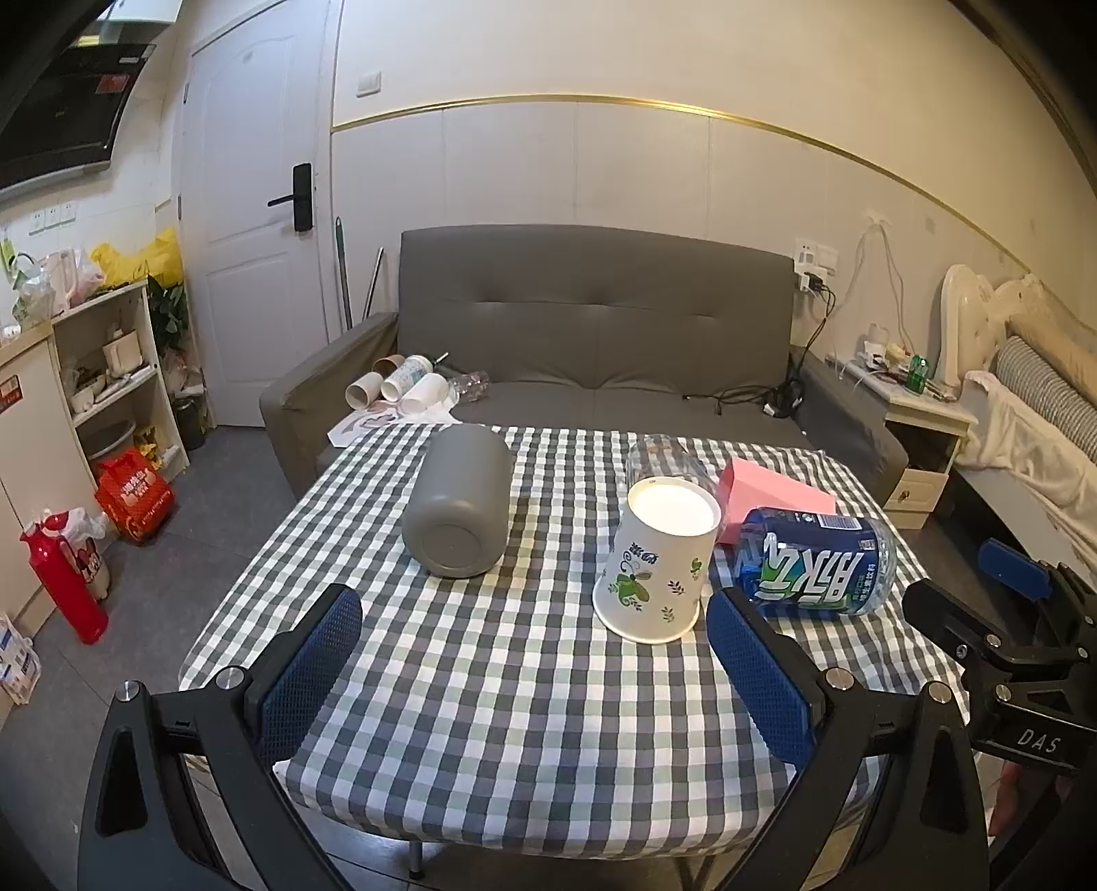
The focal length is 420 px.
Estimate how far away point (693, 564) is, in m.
0.208
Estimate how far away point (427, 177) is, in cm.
103.4
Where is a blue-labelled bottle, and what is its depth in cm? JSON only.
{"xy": [816, 566], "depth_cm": 21.0}
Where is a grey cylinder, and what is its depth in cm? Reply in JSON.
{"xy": [456, 511], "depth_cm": 24.9}
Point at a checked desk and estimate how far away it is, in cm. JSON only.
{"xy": [480, 686], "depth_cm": 20.8}
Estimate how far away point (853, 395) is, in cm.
82.6
